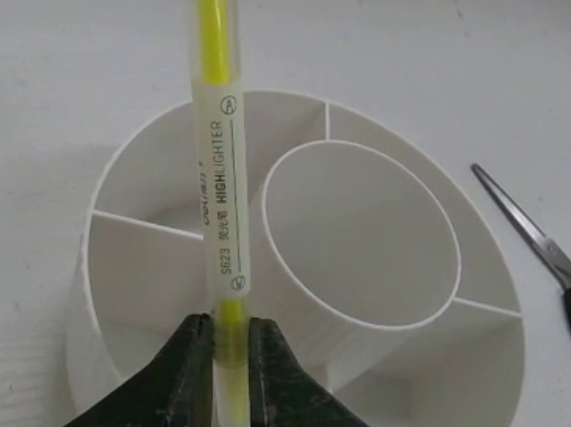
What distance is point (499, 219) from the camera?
0.38 metres

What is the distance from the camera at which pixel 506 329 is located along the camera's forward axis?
20.9cm

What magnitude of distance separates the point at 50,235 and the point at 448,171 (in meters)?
0.24

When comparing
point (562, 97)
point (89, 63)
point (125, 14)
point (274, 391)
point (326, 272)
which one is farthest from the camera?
point (562, 97)

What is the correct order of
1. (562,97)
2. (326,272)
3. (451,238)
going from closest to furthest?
(451,238) → (326,272) → (562,97)

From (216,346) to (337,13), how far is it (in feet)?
1.13

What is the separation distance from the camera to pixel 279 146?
236mm

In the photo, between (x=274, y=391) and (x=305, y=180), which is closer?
(x=274, y=391)

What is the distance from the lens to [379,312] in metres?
0.20

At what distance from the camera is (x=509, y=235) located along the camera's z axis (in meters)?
0.38

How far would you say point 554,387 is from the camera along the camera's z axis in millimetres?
322

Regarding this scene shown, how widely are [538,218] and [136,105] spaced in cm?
25.7

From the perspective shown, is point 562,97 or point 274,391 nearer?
point 274,391

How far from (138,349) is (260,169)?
0.277ft

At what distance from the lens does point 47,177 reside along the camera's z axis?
277 mm

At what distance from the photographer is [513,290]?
0.701 ft

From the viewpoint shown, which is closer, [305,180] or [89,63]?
[305,180]

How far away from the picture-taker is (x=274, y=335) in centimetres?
12.5

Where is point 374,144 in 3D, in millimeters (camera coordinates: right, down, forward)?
(34, -26, 237)

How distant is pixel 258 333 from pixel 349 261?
0.270 ft

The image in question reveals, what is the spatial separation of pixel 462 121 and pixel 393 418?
231 mm

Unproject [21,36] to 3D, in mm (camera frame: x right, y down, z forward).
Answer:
(-137, -91, 317)

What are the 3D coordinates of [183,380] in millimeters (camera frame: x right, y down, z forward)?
(-17, 27, 97)
